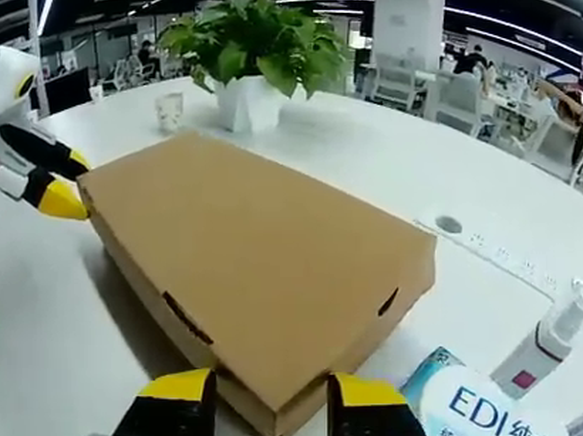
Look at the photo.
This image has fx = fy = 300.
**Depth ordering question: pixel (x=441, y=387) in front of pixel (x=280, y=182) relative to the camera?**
Yes.

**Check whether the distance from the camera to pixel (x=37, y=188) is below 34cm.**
Yes.

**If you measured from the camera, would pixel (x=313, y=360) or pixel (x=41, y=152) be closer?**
Pixel (x=313, y=360).

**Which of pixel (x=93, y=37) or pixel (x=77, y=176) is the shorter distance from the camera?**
Pixel (x=77, y=176).

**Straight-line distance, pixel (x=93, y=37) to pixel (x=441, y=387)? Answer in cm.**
720.4cm.

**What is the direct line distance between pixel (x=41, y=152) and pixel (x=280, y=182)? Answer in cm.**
24.4cm.

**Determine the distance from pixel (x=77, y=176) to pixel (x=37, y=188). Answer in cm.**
7.5cm.

